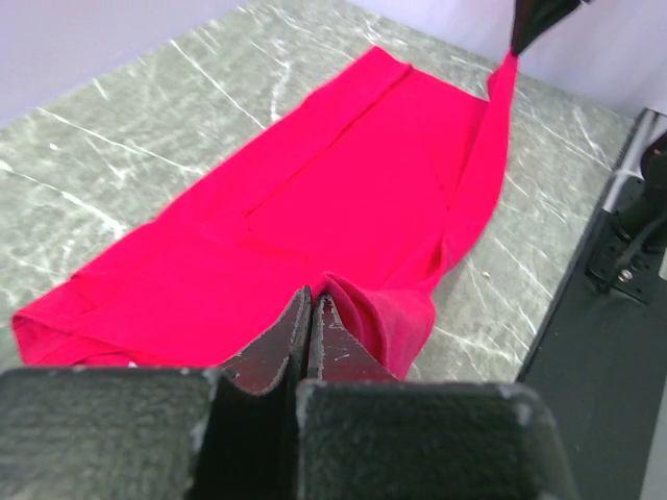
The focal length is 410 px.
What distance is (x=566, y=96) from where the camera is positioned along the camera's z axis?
665 millimetres

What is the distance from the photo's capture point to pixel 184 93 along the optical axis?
0.61 m

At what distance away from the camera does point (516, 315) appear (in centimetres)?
43.2

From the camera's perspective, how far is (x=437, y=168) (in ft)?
1.79

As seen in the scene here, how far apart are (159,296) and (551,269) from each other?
431mm

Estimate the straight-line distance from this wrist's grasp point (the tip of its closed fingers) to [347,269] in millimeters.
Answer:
296

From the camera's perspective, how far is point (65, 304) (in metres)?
0.39

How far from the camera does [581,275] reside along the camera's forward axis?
462 millimetres

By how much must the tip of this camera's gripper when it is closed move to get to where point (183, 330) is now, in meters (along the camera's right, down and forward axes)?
(-0.135, 0.056, 0.237)

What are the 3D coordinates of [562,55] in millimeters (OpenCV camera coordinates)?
(378, -324, 662)

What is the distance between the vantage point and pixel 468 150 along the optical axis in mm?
568

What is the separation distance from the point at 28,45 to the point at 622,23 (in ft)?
2.73

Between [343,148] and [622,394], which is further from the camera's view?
[343,148]

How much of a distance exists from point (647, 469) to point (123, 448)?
0.47 m

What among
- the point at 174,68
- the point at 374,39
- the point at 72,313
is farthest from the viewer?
the point at 374,39

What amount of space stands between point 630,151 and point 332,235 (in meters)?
0.47

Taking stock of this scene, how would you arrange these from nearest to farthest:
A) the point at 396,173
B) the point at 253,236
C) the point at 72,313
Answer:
the point at 72,313
the point at 253,236
the point at 396,173

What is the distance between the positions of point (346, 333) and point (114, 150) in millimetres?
542

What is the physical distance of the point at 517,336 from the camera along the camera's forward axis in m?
0.42

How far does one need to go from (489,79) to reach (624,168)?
240 mm

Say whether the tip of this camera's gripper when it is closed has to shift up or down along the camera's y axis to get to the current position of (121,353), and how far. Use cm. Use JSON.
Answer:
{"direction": "down", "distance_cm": 7.5}

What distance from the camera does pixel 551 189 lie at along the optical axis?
542 millimetres

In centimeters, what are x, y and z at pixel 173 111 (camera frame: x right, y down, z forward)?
(-22.8, -20.3, 58.4)

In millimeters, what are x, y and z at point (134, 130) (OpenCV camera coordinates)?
(-271, -168, 556)

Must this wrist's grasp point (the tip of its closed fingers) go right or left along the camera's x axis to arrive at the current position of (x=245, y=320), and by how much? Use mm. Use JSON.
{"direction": "left", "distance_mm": 78}

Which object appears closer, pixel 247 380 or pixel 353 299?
pixel 247 380

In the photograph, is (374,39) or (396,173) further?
(374,39)
